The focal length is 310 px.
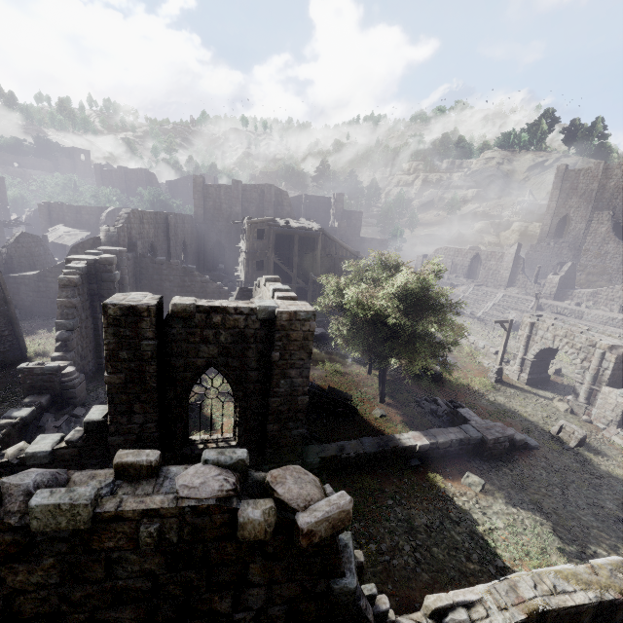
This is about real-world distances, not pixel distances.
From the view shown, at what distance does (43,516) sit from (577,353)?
26.0 meters

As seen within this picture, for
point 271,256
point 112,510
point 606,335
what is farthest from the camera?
point 271,256

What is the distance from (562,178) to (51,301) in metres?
71.6

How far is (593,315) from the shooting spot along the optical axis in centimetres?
3231

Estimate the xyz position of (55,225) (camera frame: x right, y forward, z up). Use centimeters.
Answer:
(-3404, 4150, 1148)

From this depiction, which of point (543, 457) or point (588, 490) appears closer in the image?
point (588, 490)

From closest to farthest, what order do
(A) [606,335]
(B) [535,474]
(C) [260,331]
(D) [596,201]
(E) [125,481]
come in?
(E) [125,481] → (C) [260,331] → (B) [535,474] → (A) [606,335] → (D) [596,201]

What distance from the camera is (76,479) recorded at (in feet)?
11.6

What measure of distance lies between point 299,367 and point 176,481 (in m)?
6.89

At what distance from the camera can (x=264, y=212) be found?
41.8 m

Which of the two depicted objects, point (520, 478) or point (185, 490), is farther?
point (520, 478)

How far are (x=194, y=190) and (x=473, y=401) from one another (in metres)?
39.4

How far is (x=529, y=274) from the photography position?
54250 millimetres

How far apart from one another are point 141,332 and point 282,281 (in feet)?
77.5

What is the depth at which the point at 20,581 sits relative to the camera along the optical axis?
322 centimetres

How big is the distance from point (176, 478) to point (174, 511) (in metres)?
0.33

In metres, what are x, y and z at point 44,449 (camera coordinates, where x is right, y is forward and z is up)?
(-7.79, 9.08, -4.01)

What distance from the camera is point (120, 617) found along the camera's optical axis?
11.8 feet

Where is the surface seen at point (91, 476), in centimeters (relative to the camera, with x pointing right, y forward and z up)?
(-253, 359, -190)

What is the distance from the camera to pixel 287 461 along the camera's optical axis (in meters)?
11.2

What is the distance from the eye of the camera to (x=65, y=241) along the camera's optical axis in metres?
36.4

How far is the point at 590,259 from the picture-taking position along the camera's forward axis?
4281cm

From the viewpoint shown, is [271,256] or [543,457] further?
[271,256]
